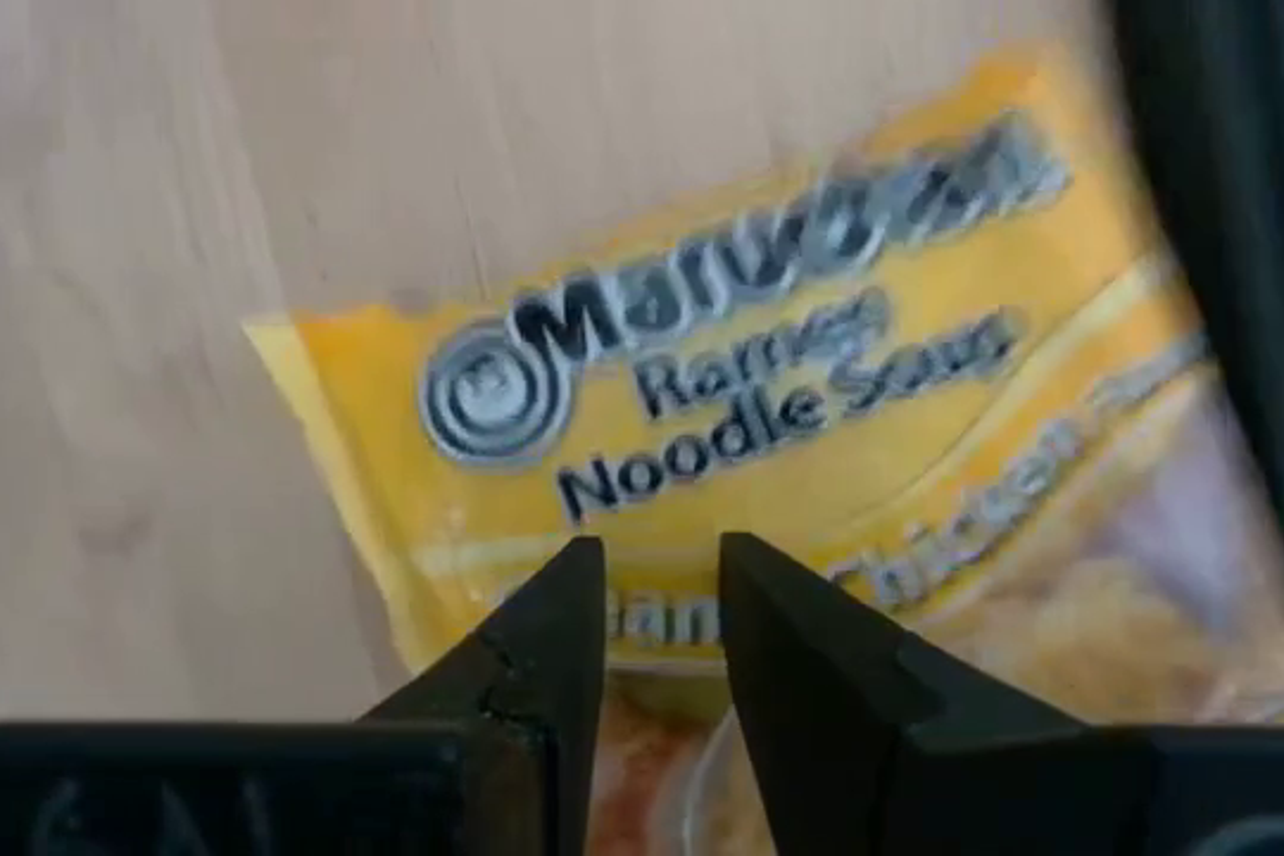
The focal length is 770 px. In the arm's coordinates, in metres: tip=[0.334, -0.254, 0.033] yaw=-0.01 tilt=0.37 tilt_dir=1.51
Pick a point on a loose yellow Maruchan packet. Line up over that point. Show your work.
Loose yellow Maruchan packet: pixel (773, 452)
Going straight down, the gripper lands at: (656, 564)
Offset right in the image ≈ 0.017 m
Offset up in the image ≈ 0.016 m
Image right, in the arm's axes = (cos(yaw), sin(yaw)) = (cos(-0.01), sin(-0.01)) = (1.000, -0.010)
Image up, in the arm's axes = (-sin(yaw), cos(yaw)) = (0.010, 1.000)
Move = offset right × image right + offset up × image up = 0.017 × (1.000, -0.010) + 0.016 × (0.010, 1.000) = (0.017, 0.016) m
Target = tip + move = (0.334, -0.254) + (0.017, 0.016) = (0.351, -0.238) m
Length of the move = √(0.017² + 0.016²) = 0.023 m
Lined up to begin with (within 0.02 m)? 0.023 ≥ 0.02, so no
